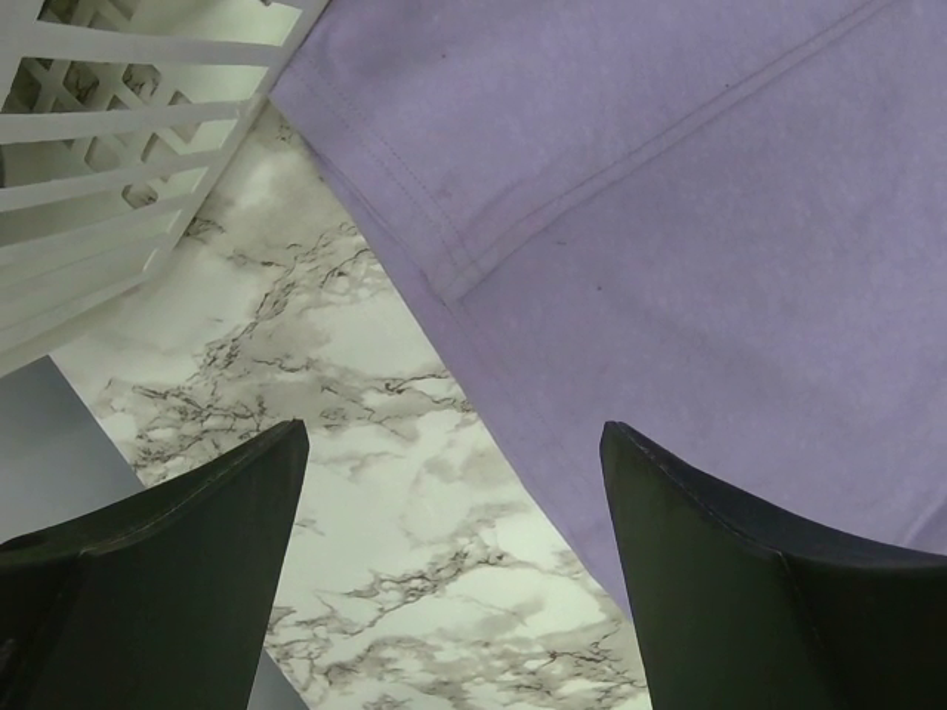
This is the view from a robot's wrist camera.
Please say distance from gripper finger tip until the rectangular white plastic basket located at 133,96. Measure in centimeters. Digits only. 21.0
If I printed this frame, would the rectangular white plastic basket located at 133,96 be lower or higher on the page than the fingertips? higher
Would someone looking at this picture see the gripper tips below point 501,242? yes
